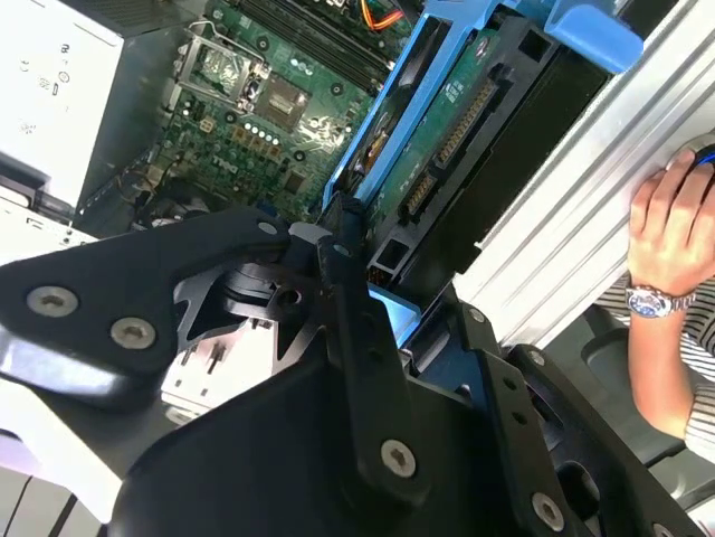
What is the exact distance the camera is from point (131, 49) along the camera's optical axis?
27.7 cm

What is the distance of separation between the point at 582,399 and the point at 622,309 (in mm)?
838

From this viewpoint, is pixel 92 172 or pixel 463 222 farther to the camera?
pixel 92 172

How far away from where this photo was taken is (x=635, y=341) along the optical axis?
1.961ft

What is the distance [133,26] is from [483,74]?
0.273 metres

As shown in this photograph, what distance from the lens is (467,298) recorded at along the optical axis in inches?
22.24

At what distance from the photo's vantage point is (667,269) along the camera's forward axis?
1.569ft

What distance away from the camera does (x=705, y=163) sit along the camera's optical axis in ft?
1.415

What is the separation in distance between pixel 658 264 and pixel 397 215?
479mm

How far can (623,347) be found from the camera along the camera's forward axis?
65.1cm

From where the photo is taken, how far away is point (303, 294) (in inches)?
4.38

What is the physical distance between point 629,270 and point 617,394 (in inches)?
11.03

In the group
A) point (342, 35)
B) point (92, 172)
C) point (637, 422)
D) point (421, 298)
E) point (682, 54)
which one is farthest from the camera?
point (637, 422)

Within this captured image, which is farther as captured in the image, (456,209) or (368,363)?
(456,209)

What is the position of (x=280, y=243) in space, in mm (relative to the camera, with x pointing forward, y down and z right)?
(109, -6, -18)

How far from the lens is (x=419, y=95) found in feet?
0.459

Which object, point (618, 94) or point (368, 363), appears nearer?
point (368, 363)

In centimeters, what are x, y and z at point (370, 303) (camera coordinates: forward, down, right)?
(9.6, 0.8, 0.3)

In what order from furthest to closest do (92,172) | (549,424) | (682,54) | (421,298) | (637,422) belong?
(637,422) > (682,54) > (92,172) > (421,298) > (549,424)

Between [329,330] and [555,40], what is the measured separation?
0.080 metres

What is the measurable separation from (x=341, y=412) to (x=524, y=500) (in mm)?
31

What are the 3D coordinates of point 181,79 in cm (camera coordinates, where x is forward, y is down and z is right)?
(39.4, -16.7, -15.6)

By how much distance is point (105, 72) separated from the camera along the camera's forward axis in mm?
270
